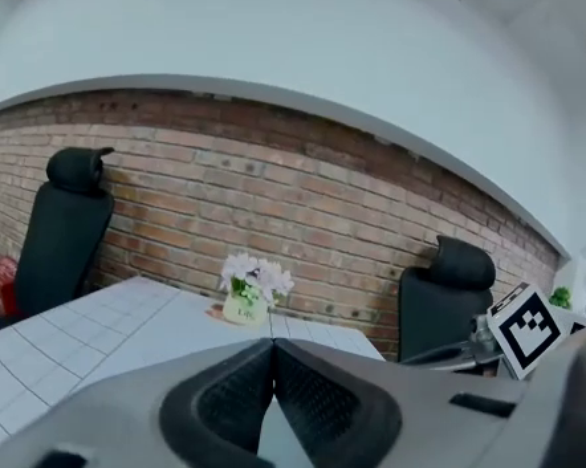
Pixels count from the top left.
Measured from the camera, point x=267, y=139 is 666 mm away.
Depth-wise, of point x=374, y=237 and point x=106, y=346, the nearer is point x=106, y=346.
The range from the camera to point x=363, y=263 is 720 mm.
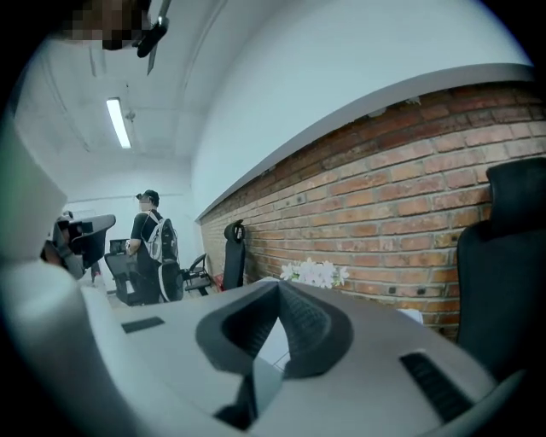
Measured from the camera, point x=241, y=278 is 773 mm away.
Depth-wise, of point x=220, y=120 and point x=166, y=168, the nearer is point x=220, y=120.
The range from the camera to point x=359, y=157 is 417 mm.
